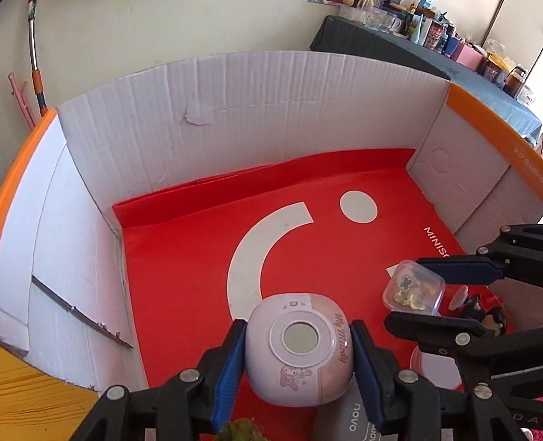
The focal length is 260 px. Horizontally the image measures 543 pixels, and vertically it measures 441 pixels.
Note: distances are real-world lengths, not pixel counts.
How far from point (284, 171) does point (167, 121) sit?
0.09m

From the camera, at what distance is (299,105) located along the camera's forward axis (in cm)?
16.1

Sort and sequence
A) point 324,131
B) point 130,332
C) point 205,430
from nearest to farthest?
1. point 205,430
2. point 130,332
3. point 324,131

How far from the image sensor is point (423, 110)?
0.605 ft

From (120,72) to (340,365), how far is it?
1.15 metres

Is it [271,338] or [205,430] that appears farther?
[271,338]

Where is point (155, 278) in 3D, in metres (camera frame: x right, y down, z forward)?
(-0.076, 0.035, 0.156)

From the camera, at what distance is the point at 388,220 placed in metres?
0.20

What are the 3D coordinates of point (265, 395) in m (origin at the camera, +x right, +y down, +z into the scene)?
(-0.004, 0.065, 0.083)

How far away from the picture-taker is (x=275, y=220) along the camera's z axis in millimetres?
190

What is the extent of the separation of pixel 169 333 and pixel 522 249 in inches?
8.36

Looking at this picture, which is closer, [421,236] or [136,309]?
[136,309]

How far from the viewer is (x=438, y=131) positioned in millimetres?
196

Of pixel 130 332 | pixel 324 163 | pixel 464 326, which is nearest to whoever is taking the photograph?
pixel 464 326

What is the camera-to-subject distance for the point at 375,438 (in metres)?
0.09

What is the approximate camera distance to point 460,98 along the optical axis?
16.0 centimetres

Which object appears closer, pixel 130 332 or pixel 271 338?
pixel 271 338

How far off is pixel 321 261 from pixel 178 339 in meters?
0.10

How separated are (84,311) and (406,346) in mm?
182

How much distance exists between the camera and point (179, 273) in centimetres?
16.0

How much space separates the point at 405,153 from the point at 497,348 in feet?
0.65

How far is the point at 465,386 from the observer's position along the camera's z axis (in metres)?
0.07

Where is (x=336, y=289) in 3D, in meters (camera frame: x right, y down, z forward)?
(0.042, 0.044, 0.161)
